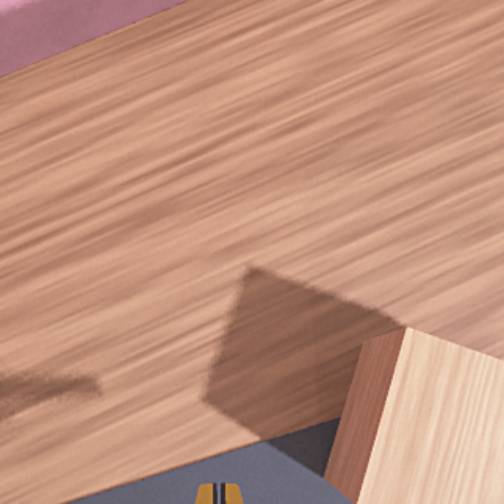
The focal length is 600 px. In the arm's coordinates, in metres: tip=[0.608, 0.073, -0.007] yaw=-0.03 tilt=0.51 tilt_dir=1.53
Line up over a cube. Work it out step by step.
Cube: at (456, 445)
Going straight down, the gripper lands at: (217, 466)
Offset right in the picture ≈ 0.069 m
Offset up in the picture ≈ 0.011 m
Picture right, in the arm's axes = (cos(yaw), sin(yaw)) = (cos(-0.03), sin(-0.03)) = (1.000, -0.030)
Picture up, in the arm's axes = (-sin(yaw), cos(yaw)) = (0.030, 1.000)
Move = offset right × picture right + offset up × picture up = 0.069 × (1.000, -0.030) + 0.011 × (0.030, 1.000) = (0.069, 0.009) m
New position = tip + move = (0.608, 0.073) + (0.069, 0.009) = (0.677, 0.082) m
Distance to move = √(0.069² + 0.009²) = 0.070 m
Lined up already (within 0.02 m)? 0.070 ≥ 0.02, so no
